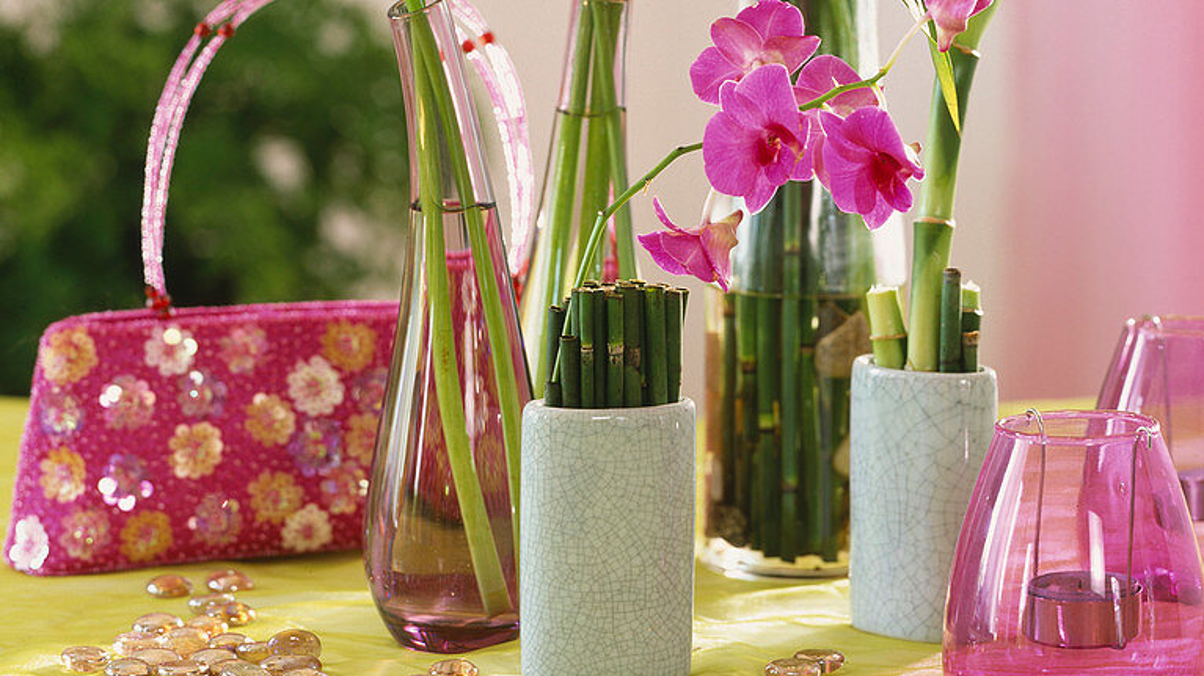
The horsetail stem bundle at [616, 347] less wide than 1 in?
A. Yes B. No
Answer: B.
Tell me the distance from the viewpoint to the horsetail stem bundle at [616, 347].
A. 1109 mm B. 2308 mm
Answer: A.
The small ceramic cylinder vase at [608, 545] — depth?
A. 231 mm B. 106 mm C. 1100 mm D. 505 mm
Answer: C.
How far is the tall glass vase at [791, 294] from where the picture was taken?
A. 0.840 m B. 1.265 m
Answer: B.
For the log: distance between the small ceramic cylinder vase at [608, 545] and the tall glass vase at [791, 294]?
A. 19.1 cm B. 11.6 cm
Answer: A.
